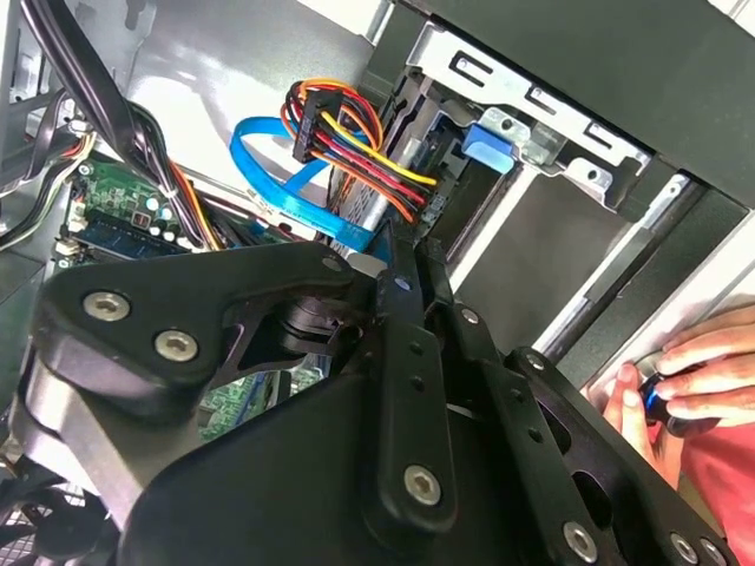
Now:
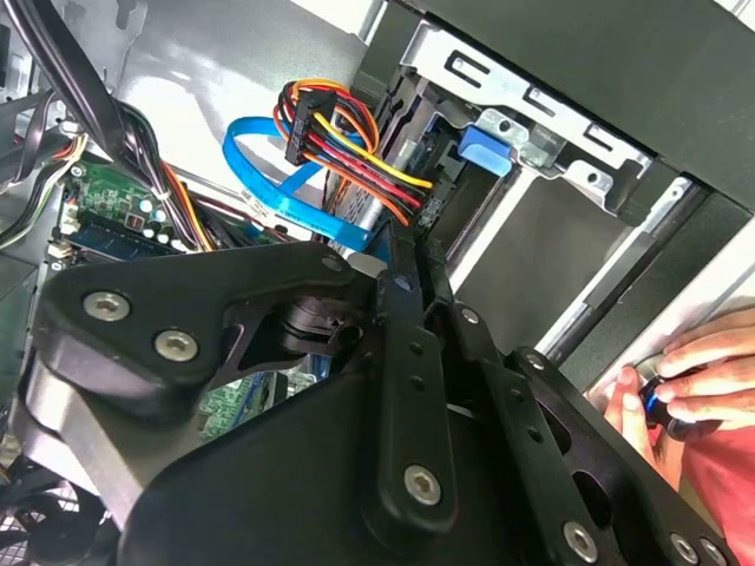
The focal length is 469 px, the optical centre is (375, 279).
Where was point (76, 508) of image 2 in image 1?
[82, 503]
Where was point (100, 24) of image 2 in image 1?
[110, 25]
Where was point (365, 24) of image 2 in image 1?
[372, 25]
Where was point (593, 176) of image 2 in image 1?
[593, 173]
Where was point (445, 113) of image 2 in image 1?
[449, 112]
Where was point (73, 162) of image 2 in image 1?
[81, 160]
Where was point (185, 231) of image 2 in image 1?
[192, 229]
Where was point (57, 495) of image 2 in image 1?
[63, 490]
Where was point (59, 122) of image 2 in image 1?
[68, 121]
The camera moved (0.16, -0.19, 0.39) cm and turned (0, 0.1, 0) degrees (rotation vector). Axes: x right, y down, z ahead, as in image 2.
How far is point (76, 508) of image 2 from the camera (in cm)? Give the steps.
Match in image 1: (82, 503)
Lens distortion: small
Corrected for the turn = (82, 503) rotated by (0, -0.1, 0) degrees = (81, 503)
Parallax in x = 81 − 76 = 5 px, too small to triangulate
Depth ≈ 33.2 cm
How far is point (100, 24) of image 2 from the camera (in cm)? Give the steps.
Match in image 1: (110, 25)
Lens distortion: small
Corrected for the turn = (110, 25) rotated by (0, -0.1, 0) degrees = (109, 25)
Parallax in x = 109 − 100 = 9 px, too small to triangulate
Depth ≈ 20.6 cm
